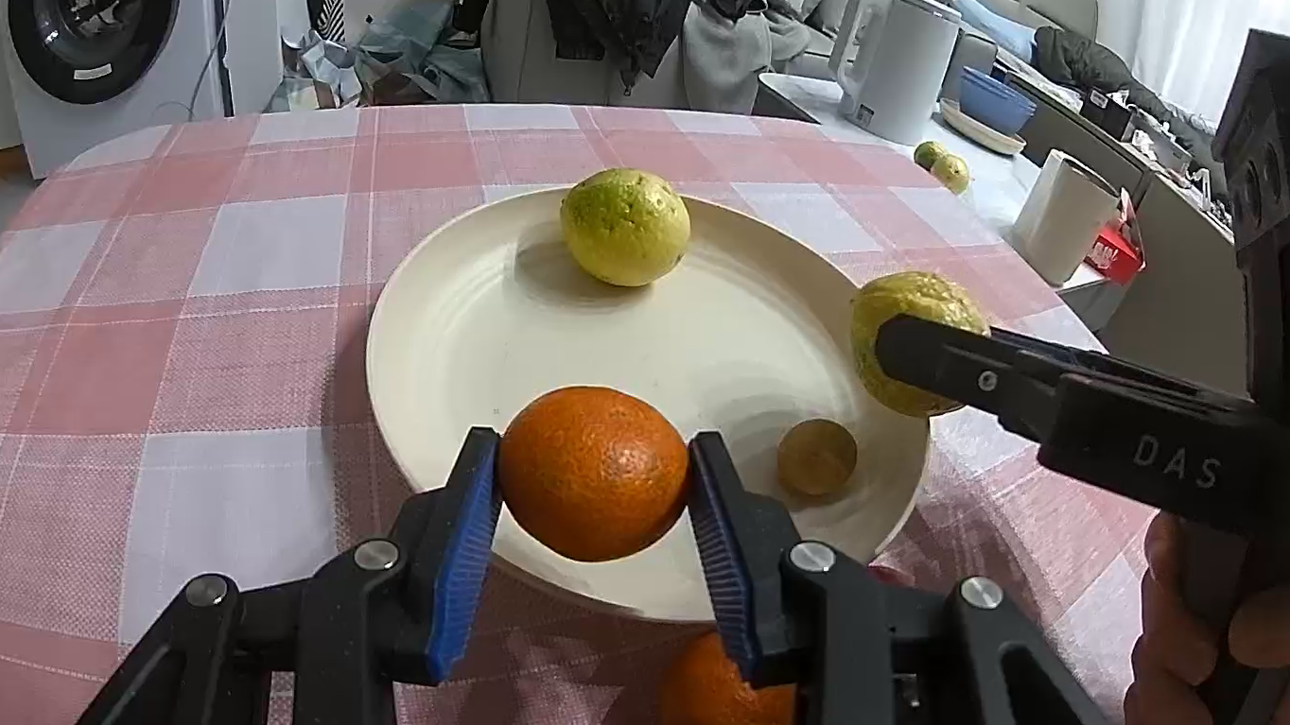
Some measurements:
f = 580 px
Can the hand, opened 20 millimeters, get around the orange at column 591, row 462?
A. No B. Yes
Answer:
A
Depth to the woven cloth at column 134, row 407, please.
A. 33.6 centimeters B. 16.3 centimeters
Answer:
B
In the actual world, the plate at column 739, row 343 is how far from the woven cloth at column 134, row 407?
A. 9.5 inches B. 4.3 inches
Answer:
A
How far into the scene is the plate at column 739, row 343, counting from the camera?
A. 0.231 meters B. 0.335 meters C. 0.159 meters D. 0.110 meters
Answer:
A
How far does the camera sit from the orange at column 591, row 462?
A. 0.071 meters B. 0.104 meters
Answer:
B
